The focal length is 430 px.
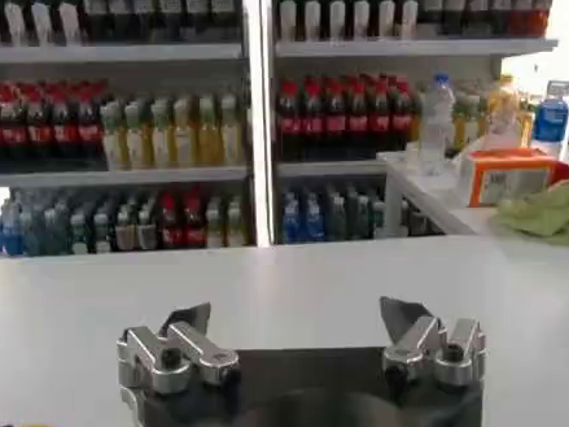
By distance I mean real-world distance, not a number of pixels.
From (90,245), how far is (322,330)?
3.809ft

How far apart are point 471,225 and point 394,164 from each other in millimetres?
410

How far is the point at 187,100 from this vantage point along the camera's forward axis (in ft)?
4.377

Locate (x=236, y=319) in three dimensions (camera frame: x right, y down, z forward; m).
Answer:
(-0.052, 0.115, 0.463)

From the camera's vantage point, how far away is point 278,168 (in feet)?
4.282

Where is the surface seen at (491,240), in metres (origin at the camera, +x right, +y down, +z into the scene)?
(0.317, 0.042, 0.650)

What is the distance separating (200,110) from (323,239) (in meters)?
0.570

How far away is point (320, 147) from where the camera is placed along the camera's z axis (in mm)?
1371

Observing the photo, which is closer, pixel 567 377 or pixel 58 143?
pixel 567 377

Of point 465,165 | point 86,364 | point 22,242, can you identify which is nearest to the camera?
point 86,364

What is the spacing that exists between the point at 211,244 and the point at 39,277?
84.4 cm

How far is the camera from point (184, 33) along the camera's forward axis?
4.142 ft

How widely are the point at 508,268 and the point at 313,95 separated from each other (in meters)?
0.895

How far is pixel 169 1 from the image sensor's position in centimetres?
122.2

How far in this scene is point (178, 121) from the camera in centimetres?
130.0

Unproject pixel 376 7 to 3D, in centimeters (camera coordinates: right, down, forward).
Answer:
(27.2, -60.9, 127.1)

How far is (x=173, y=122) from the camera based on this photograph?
1.321m

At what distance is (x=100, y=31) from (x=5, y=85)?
45.6 cm

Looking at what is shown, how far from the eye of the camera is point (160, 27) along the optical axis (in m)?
1.254

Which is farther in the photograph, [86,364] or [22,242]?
[22,242]

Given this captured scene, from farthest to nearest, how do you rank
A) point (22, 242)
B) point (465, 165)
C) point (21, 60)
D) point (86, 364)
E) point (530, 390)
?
point (22, 242)
point (21, 60)
point (465, 165)
point (86, 364)
point (530, 390)

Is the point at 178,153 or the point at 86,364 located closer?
the point at 86,364

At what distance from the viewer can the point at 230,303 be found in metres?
0.494
